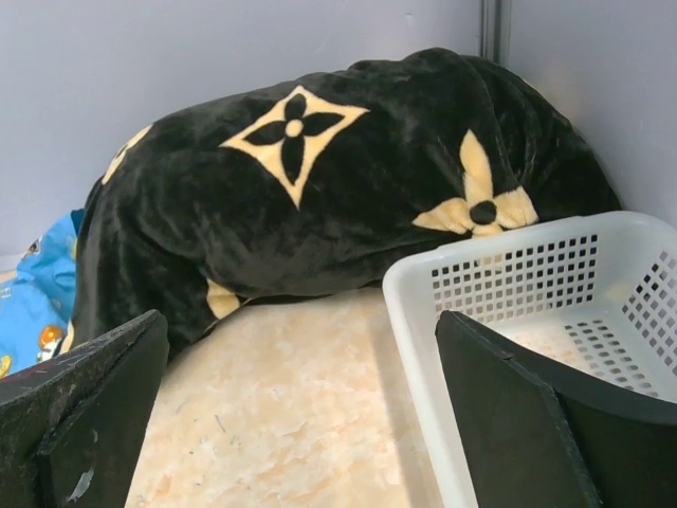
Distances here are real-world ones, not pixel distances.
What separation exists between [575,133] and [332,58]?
343mm

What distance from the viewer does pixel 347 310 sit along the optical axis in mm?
550

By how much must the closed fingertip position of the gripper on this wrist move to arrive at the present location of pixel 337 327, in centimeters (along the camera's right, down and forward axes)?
(1.0, 6.4, 38.5)

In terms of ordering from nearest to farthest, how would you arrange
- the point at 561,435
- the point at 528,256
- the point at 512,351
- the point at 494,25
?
the point at 561,435, the point at 512,351, the point at 528,256, the point at 494,25

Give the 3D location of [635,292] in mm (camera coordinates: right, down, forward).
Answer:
(285, 37, 450)

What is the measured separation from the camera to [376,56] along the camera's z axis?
0.661m

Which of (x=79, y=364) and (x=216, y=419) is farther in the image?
(x=216, y=419)

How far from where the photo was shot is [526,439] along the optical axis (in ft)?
0.301

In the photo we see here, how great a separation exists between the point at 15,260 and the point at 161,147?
1.569ft

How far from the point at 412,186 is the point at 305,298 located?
204 mm

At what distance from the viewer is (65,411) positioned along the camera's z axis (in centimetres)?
8.4

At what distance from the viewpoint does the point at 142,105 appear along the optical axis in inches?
25.67

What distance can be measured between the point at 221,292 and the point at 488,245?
0.297m

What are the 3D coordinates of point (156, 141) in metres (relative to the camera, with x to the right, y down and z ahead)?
(-0.210, -0.130, 0.516)

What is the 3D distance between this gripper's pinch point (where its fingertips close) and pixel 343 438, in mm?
327

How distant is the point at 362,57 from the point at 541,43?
23.5 centimetres

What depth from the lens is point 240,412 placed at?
477mm

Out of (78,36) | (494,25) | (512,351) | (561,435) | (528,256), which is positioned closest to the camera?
(561,435)

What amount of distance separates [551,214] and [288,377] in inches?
12.60

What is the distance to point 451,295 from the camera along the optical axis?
46.0 cm

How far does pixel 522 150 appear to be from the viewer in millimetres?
460

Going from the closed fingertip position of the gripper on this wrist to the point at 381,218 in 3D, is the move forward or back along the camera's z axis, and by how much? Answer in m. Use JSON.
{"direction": "forward", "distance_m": 0.321}

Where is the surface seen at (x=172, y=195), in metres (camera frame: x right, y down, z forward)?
(-0.175, -0.062, 0.476)

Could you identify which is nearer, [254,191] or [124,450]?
[124,450]

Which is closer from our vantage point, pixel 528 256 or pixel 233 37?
pixel 528 256

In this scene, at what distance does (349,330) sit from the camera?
0.527 m

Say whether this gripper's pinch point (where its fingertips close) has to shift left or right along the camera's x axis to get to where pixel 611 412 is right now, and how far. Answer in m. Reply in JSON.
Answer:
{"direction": "right", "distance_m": 0.052}
